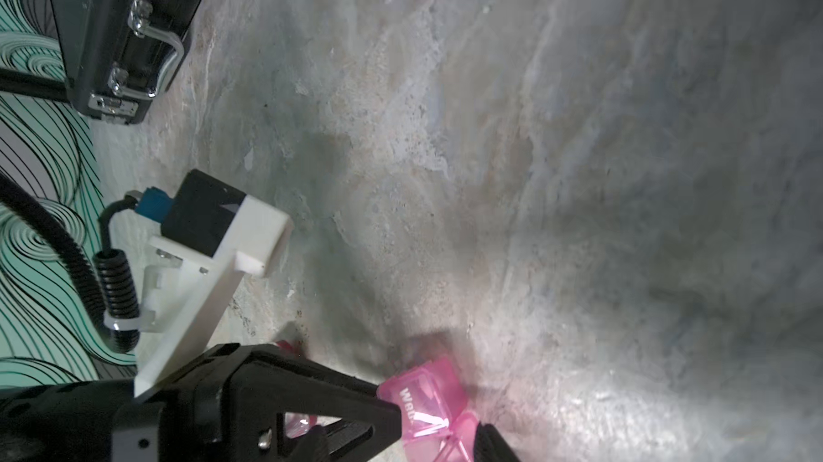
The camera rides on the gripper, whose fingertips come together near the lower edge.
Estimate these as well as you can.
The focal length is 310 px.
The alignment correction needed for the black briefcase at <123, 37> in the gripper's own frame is 0.26 m to the left and 0.14 m up.
